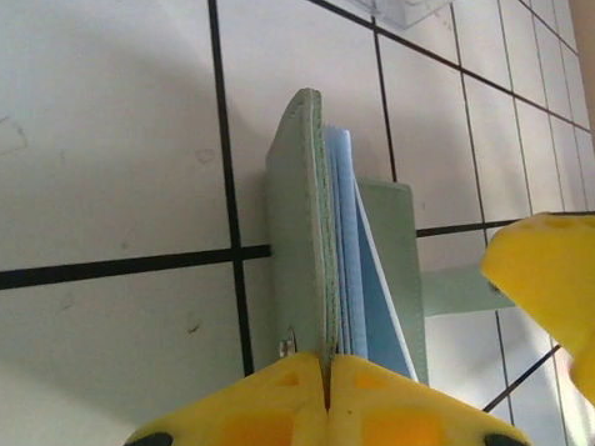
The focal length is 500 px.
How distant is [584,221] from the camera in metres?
0.166

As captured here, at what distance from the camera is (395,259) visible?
0.210 meters

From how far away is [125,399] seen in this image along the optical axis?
0.122 meters

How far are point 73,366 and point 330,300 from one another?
62mm

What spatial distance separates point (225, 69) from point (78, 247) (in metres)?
0.074

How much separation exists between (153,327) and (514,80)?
361 mm

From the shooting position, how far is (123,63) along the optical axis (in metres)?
0.131

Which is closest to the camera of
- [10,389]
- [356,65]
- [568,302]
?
[10,389]

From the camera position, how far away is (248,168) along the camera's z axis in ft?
0.526

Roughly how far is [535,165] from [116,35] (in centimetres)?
36.3

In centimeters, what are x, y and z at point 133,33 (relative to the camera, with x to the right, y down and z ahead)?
(-4.5, -5.2, 13.4)

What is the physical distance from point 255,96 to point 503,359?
0.746 ft

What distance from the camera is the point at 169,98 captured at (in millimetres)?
140

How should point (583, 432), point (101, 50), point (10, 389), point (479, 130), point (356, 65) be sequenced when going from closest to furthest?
1. point (10, 389)
2. point (101, 50)
3. point (356, 65)
4. point (479, 130)
5. point (583, 432)

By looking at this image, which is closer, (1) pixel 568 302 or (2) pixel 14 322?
(2) pixel 14 322

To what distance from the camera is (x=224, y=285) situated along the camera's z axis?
14.8cm

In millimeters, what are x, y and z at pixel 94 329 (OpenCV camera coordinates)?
(-48, 25, 118)

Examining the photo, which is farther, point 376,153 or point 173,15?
point 376,153

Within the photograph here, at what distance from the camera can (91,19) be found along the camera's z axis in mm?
126

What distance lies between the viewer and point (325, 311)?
0.094m

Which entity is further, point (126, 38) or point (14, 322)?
point (126, 38)

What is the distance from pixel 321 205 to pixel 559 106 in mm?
487

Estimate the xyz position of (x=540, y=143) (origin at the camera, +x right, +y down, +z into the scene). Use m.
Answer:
(0.211, -0.069, 0.418)
